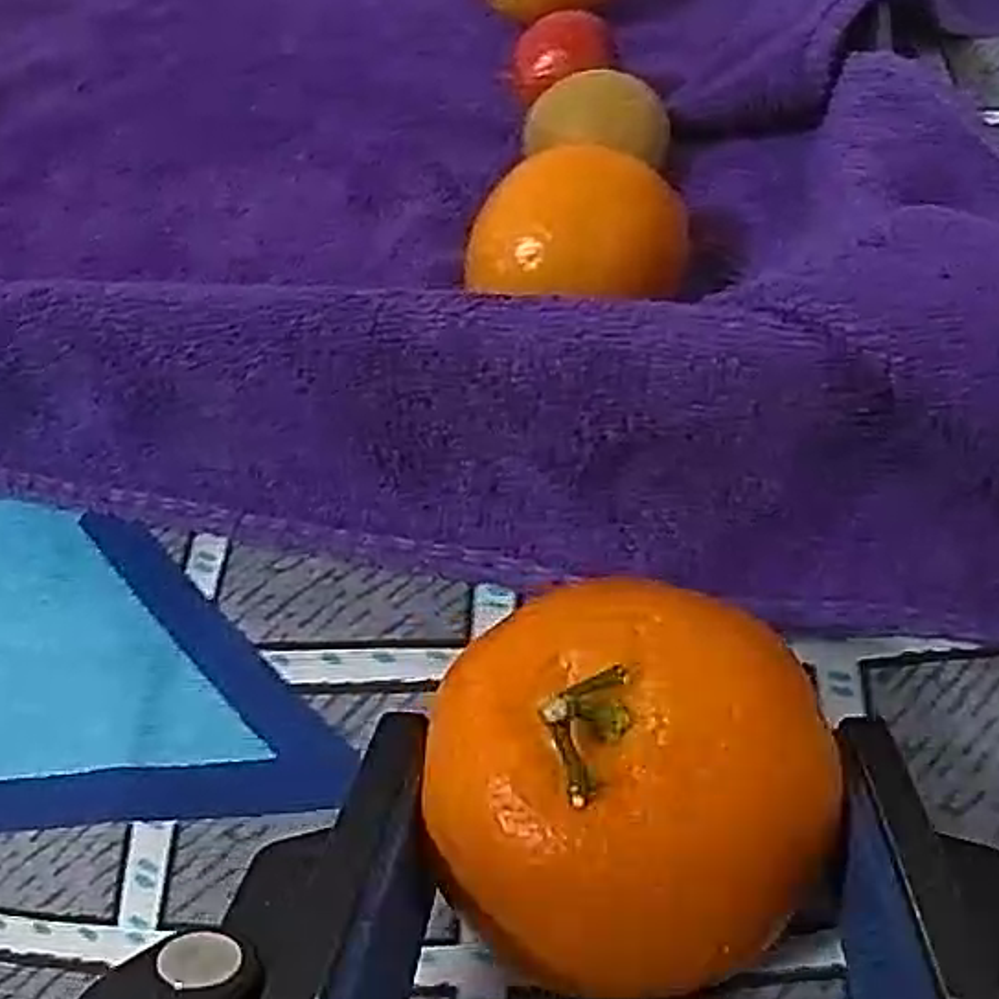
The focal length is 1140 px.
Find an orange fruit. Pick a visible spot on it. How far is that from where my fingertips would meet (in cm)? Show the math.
Where the fingertips would meet: at (642, 770), depth ≈ 12.9 cm
Orange fruit: at (635, 786), depth ≈ 9.3 cm
Forward = object depth - fingertip depth = 9.3 - 12.9 = -3.6 cm
Right of the fingertips ≈ -0.1 cm
Down from the fingertips ≈ -0.9 cm
Distance = √(forward² + right² + down²) = √((-3.6)² + (-0.1)² + (-0.9)²) = 3.7 cm
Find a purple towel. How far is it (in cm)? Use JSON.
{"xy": [871, 346], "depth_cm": 12.1}
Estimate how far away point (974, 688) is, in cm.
13.3
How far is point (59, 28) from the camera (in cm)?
26.8
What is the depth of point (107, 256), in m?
0.195
